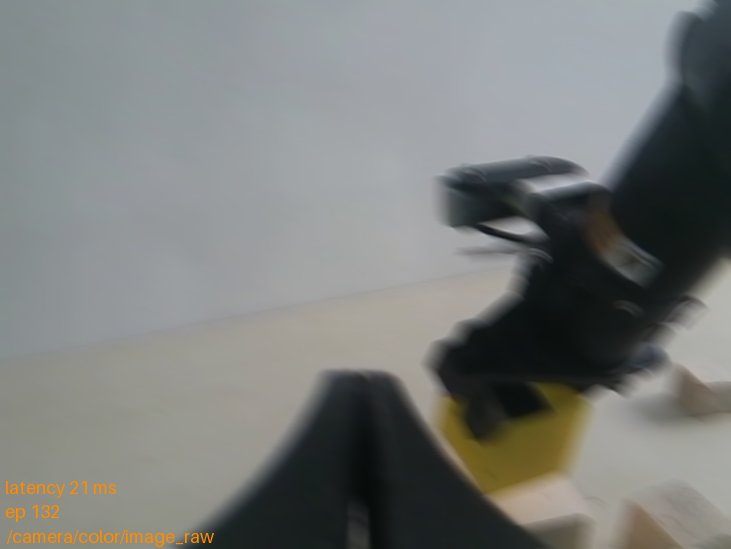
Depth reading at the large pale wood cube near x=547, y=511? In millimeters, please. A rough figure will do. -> 404
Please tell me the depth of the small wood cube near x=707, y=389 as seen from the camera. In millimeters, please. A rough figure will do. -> 571
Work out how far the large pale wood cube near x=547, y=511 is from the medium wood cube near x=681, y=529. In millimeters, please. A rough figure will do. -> 94
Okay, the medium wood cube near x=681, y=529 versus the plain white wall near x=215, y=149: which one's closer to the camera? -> medium wood cube
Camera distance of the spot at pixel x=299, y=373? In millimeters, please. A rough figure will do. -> 656
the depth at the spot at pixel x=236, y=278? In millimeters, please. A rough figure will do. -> 733
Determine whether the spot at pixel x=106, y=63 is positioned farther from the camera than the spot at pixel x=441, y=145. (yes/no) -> No.
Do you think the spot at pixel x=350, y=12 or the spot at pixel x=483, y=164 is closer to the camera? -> spot at pixel x=350, y=12
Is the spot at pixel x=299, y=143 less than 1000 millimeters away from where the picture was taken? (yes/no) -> Yes.
